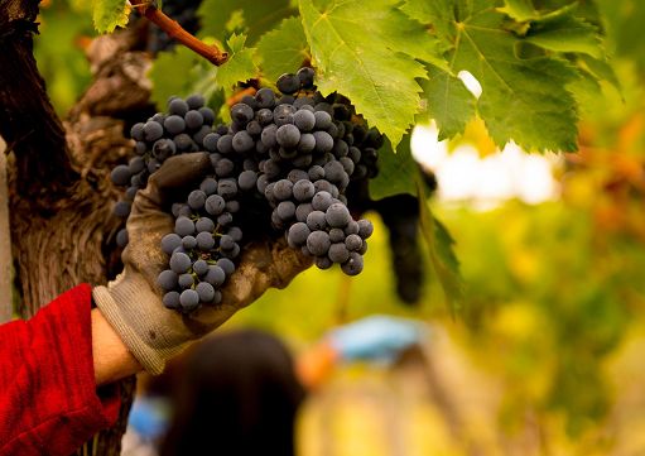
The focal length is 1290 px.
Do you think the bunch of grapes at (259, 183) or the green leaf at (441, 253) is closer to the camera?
the bunch of grapes
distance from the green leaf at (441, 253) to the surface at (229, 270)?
roughly 0.262 metres
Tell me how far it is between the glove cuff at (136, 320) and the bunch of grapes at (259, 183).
roughly 0.174 metres
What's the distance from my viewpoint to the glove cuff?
roughly 1.174 metres
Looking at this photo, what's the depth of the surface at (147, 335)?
roughly 1.174 metres
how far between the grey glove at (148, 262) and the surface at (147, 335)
roughly 0.067 metres
